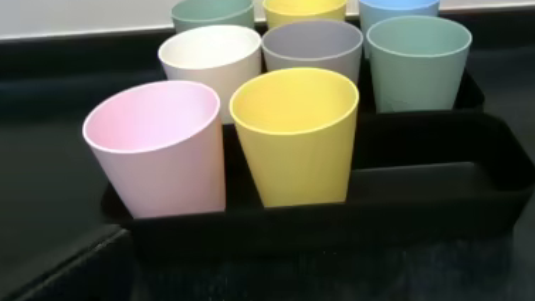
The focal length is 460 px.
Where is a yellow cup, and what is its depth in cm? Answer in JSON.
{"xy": [297, 135], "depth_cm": 23.6}
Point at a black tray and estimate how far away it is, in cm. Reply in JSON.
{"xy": [508, 169], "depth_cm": 30.2}
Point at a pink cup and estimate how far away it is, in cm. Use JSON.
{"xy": [156, 151], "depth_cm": 23.1}
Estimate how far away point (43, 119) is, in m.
0.428
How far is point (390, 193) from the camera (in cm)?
32.3
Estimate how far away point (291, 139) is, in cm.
23.8
